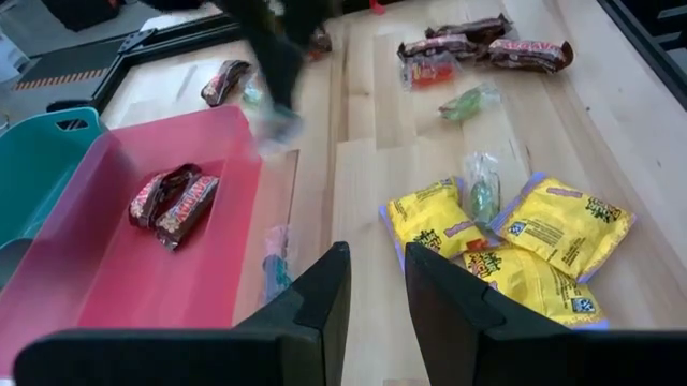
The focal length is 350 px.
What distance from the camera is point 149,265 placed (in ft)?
1.152

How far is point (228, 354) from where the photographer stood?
0.115 feet

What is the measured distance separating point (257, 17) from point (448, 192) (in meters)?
0.192

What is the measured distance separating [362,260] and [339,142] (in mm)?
146

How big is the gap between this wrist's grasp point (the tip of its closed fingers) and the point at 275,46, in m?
0.157

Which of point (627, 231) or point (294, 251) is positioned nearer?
point (627, 231)

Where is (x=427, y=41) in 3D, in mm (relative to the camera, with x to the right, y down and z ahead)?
(95, -182, 405)

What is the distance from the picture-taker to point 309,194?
1.157 feet

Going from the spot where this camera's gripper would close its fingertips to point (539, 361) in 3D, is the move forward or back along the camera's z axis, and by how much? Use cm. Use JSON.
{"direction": "back", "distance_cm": 6.6}

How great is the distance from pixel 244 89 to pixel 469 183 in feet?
1.121

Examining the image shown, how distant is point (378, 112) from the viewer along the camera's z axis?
397mm

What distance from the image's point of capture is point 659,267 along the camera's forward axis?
236 mm

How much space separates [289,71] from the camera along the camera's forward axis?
0.699 ft

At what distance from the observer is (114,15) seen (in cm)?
340.6

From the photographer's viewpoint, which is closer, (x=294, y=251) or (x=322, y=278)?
(x=322, y=278)

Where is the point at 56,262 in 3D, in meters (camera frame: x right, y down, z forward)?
(-0.275, 0.062, 0.326)

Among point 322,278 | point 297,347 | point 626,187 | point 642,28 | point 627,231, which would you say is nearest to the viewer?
point 297,347

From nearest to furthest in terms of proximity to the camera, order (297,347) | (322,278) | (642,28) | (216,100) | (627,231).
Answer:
(297,347) → (322,278) → (627,231) → (642,28) → (216,100)

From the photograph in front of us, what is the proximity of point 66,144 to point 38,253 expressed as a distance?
0.695 feet

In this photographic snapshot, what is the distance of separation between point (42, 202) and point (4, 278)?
0.146 m

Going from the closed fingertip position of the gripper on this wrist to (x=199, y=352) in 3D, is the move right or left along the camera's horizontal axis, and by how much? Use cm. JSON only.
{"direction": "left", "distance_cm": 2.5}

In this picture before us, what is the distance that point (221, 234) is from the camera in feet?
0.953

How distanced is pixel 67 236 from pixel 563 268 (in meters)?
0.436

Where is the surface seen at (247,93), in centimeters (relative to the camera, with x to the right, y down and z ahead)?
(-13.5, -14.0, 47.3)

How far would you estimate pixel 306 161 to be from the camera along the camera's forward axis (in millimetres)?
381

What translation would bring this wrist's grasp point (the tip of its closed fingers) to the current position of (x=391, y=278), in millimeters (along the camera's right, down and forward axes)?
(26, 47, 172)

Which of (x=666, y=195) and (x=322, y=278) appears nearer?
(x=322, y=278)
